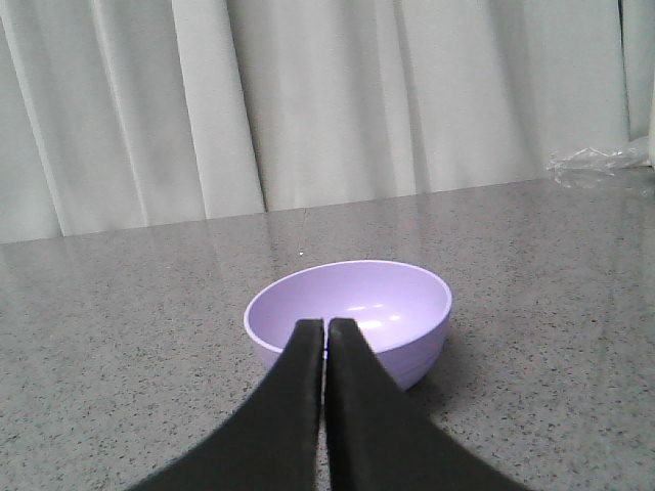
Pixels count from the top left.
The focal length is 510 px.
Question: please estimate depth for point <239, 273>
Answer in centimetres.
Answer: 56.1 centimetres

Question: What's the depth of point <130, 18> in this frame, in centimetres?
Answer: 71.8 centimetres

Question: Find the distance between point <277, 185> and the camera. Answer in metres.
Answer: 0.795 metres

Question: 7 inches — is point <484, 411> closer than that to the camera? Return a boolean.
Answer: False

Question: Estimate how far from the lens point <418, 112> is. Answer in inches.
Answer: 30.2 inches

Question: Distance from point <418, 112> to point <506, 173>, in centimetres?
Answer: 16.4 centimetres

